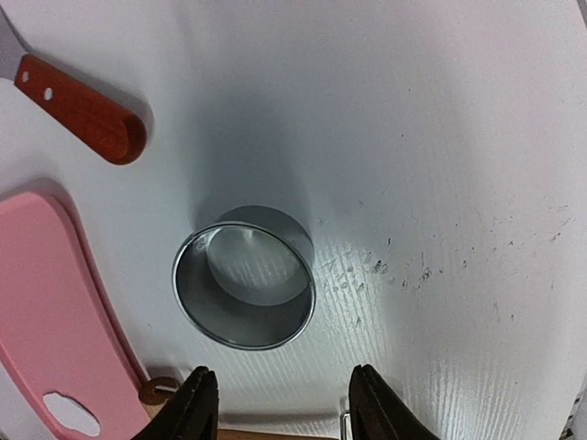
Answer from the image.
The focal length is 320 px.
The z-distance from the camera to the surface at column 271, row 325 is 14 cm.
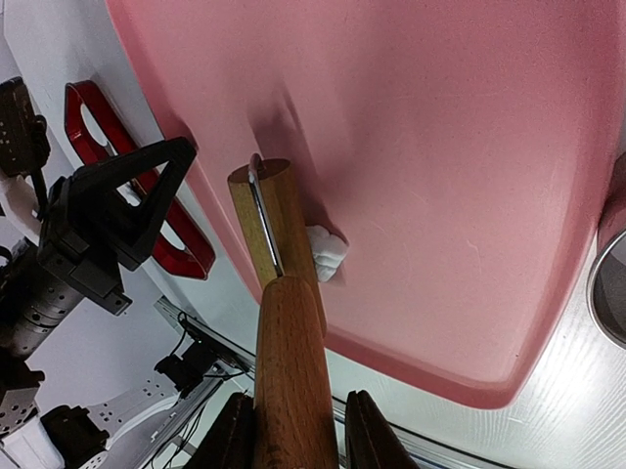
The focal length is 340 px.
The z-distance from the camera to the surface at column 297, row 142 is 15 cm.
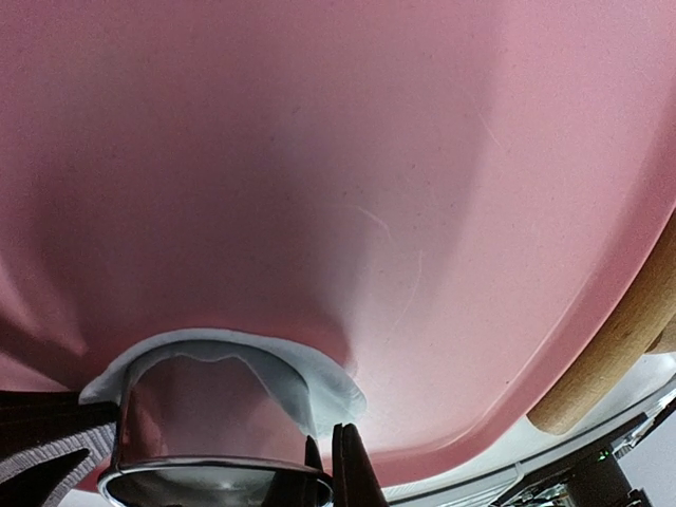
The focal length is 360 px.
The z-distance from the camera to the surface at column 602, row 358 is 10 cm.
